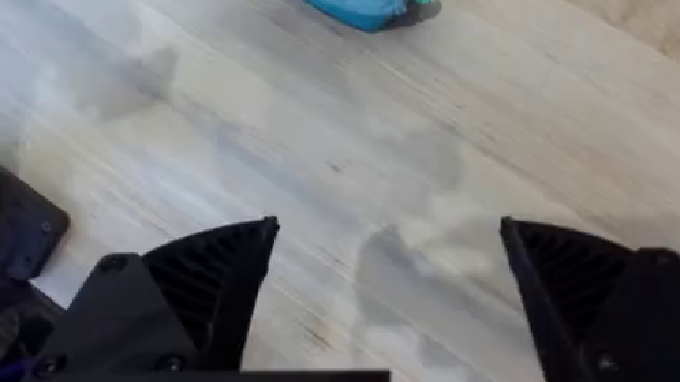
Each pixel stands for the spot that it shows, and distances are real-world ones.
[INFO] straight-line distance pixel x=220, y=6 to pixel x=624, y=49: 33.5 centimetres
[INFO] pixel x=309, y=217 camera distance: 42.0 centimetres
[INFO] pixel x=624, y=49 depth (from camera): 36.5 centimetres
[INFO] depth at pixel x=327, y=246: 41.6 centimetres
[INFO] measured distance pixel x=464, y=137 to pixel x=309, y=217: 14.4 centimetres
[INFO] Euclidean distance pixel x=624, y=216 to pixel x=327, y=246: 23.4 centimetres
[INFO] depth reading for pixel x=220, y=6: 44.3 centimetres
